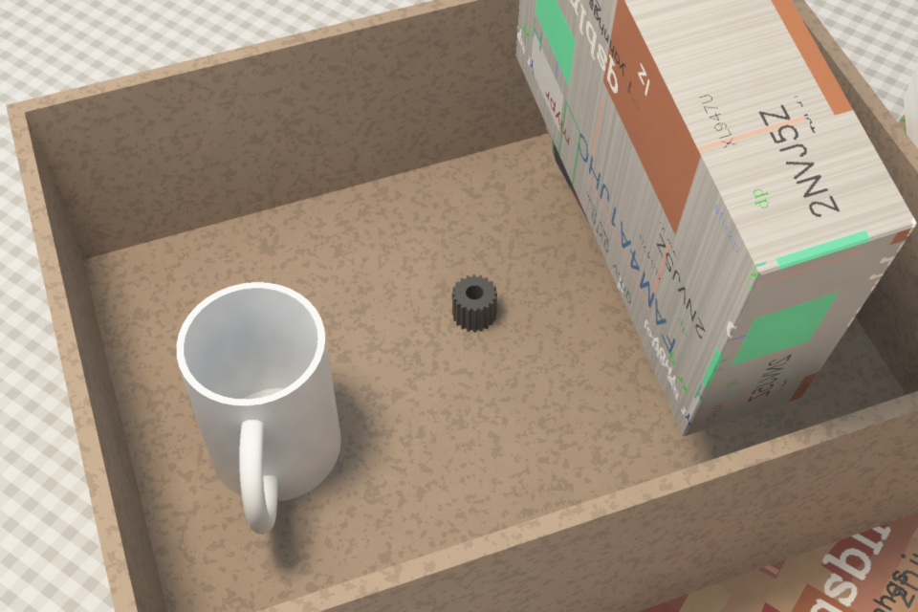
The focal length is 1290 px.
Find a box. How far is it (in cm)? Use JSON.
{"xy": [716, 187], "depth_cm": 44.1}
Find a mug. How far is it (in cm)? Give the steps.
Location: (256, 362)
Edge pixels: (199, 426), (331, 382)
Size in pixels = √((331 − 199)² + (426 − 382)²) = 139 px
Real size ≈ 6.4 cm
Distance = focal length × real size / size in pixels = 1290 × 6.4 / 139 = 59.4 cm
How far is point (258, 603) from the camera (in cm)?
59.9
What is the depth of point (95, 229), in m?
0.701
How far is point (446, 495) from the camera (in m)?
0.631
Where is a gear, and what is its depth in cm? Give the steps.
Location: (474, 303)
Edge pixels: (474, 274), (474, 332)
Size in pixels = 332 − 274 = 58 px
Real size ≈ 3.0 cm
Distance = focal length × real size / size in pixels = 1290 × 3.0 / 58 = 66.7 cm
